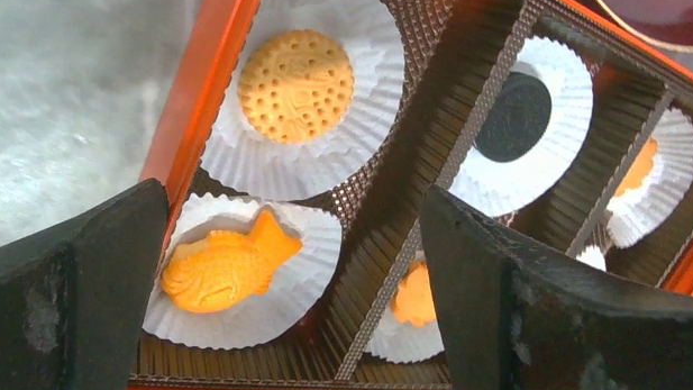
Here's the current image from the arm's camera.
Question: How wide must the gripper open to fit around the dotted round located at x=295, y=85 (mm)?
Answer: 48 mm.

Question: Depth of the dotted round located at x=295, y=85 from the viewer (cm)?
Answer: 19.4 cm.

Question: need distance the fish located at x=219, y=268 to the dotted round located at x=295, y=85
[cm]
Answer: 8.5 cm.

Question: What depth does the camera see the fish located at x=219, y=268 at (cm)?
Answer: 20.9 cm.

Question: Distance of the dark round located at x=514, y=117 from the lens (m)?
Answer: 0.233 m.

